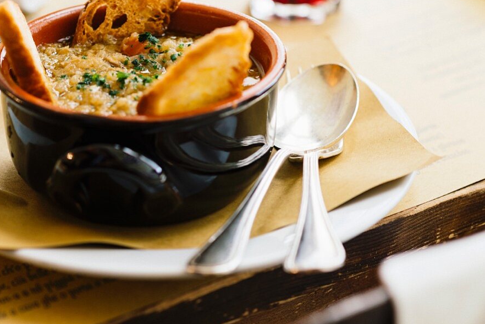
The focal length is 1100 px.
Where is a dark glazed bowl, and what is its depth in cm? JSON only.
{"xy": [144, 143], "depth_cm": 50.0}
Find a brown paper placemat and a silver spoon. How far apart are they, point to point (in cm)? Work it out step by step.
Brown paper placemat: at (44, 223), depth ≈ 52.3 cm
Silver spoon: at (303, 136), depth ≈ 58.5 cm
Difference in the image plane ≈ 13.6 cm
Depth difference = 58.5 - 52.3 = 6.2 cm
Distance = sqrt(difference in the image plane^2 + depth difference^2) = sqrt(13.6^2 + 6.2^2) = 14.9 cm
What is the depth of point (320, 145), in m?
0.57
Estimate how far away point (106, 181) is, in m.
0.50
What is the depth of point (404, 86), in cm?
70.4
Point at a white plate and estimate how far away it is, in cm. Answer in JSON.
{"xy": [145, 260], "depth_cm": 49.1}
